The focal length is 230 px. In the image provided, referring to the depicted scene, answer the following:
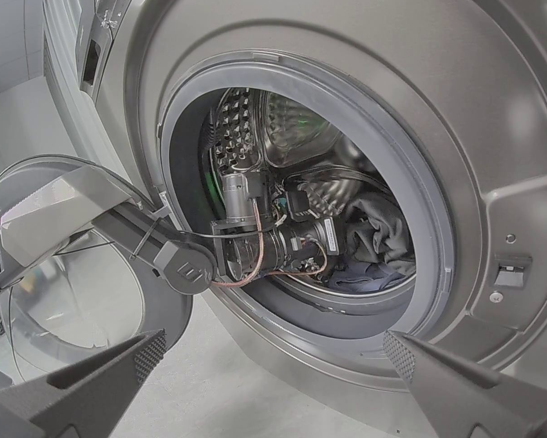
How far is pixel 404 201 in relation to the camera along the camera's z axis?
0.370 feet

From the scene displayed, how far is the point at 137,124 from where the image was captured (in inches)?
10.38

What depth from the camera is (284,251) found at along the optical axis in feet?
0.909

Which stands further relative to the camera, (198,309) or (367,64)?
(198,309)

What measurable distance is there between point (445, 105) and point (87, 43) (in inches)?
14.60

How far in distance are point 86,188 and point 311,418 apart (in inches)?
23.15

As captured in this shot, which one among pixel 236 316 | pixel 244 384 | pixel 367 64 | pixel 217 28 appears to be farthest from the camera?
pixel 244 384

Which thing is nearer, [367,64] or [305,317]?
[367,64]

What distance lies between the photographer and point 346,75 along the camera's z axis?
10.0 cm

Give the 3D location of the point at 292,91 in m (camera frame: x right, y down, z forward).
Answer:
(0.011, -0.069, 0.116)

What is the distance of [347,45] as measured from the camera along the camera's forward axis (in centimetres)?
9.2

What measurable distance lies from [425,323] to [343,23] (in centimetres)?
19.4

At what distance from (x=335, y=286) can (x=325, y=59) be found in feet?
0.983

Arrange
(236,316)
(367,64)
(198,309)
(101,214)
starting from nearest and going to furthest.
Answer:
(367,64)
(101,214)
(236,316)
(198,309)

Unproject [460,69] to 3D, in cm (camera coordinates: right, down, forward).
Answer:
(7.4, -5.8, 6.7)

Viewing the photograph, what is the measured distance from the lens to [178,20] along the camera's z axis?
0.438 ft

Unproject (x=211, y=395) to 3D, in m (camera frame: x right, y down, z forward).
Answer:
(-0.169, 0.487, 0.540)

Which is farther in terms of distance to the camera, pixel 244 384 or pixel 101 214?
pixel 244 384

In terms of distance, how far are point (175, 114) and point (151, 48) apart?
69 mm

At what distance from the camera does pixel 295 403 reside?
46.3 cm

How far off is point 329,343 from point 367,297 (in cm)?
7.6

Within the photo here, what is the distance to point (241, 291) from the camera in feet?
1.133

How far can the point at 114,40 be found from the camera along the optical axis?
0.178 meters
